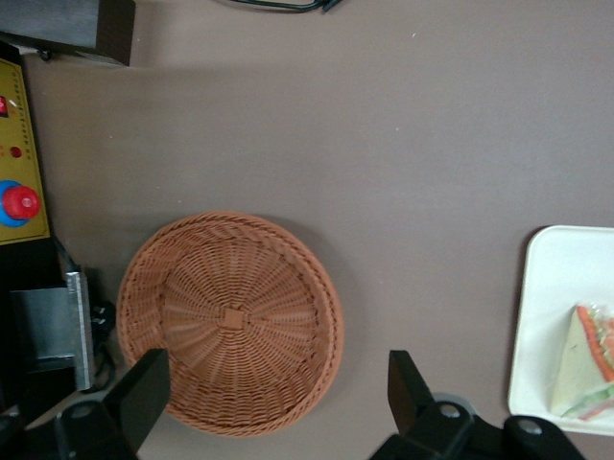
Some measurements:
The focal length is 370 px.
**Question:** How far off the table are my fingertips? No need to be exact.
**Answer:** 0.33 m.

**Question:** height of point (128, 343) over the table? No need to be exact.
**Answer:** 0.05 m.

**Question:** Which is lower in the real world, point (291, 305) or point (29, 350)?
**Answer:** Point (291, 305).

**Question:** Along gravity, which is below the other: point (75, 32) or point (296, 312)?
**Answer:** Point (296, 312).

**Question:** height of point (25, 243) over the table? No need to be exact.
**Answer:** 0.06 m.

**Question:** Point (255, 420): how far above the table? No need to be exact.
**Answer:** 0.05 m.

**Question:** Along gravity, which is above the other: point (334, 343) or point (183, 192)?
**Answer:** Point (334, 343).

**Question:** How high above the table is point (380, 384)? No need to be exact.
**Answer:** 0.00 m.

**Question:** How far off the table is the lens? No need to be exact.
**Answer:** 0.49 m.

